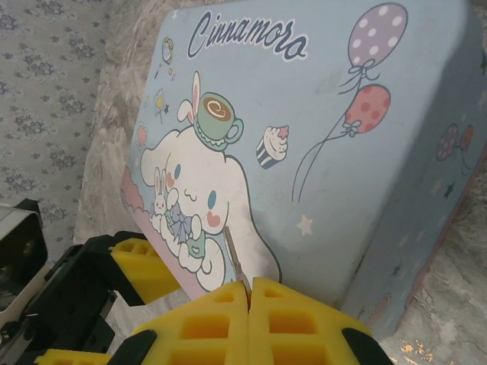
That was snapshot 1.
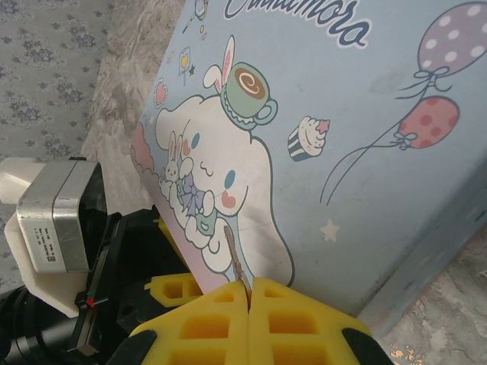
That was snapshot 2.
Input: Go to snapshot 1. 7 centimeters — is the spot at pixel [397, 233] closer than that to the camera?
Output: No
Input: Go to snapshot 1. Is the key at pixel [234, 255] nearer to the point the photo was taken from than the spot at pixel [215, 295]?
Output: No
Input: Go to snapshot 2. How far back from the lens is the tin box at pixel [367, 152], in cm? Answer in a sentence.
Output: Relative to the camera, the tin box at pixel [367, 152] sits at a depth of 8.3 centimeters.
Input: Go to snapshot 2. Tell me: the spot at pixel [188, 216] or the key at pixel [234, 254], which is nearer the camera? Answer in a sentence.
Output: From the camera's viewpoint, the closer of the spot at pixel [188, 216] and the key at pixel [234, 254] is the key at pixel [234, 254].
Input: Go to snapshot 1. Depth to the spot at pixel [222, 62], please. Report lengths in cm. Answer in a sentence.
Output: The camera is separated from the spot at pixel [222, 62] by 12.9 centimeters.
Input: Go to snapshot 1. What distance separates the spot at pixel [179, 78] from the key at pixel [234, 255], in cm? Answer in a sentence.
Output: The Euclidean distance from the spot at pixel [179, 78] to the key at pixel [234, 255] measures 9.9 centimeters.
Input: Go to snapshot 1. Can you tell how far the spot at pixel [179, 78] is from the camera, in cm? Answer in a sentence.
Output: The distance between the lens and the spot at pixel [179, 78] is 15.8 centimeters.
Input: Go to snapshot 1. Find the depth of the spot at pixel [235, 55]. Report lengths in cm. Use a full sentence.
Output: The distance from the camera to the spot at pixel [235, 55] comes out to 12.3 centimeters.
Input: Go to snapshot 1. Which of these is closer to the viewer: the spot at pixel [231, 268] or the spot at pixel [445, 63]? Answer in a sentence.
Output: Of the spot at pixel [231, 268] and the spot at pixel [445, 63], the lower depth value goes to the spot at pixel [445, 63].
